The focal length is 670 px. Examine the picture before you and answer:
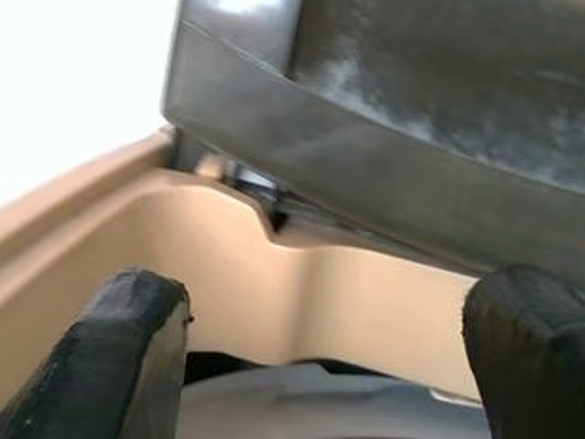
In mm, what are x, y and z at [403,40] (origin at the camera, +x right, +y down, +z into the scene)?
(54, -88, 334)

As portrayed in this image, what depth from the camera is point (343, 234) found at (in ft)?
1.203

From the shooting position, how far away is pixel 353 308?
0.370 m

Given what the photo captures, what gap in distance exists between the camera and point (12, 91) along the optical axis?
20.93 inches

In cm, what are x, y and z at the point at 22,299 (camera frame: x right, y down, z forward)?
(-8.5, 2.5, 20.9)

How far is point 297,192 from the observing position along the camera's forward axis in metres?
0.362

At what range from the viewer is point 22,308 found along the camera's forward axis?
208 mm

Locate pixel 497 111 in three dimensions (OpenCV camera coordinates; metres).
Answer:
(0.102, -0.053, 0.339)

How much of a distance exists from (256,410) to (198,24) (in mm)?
219

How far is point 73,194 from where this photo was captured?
0.876ft

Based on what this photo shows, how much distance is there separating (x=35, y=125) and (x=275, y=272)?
0.286m

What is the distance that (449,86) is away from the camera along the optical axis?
33.9cm

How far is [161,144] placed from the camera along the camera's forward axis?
1.140ft

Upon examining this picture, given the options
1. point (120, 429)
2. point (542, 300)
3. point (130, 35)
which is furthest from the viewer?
point (130, 35)

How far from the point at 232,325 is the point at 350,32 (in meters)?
0.165

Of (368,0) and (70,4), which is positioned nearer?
(368,0)

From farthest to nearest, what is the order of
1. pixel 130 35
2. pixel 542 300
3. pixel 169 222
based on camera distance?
pixel 130 35
pixel 169 222
pixel 542 300

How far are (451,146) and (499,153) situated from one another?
0.024 m

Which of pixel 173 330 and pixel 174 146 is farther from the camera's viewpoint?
pixel 174 146

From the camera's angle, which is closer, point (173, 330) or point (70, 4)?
point (173, 330)

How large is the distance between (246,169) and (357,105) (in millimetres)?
67

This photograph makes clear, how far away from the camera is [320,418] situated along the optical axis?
40.3 centimetres

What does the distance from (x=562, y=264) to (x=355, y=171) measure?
11.6 cm
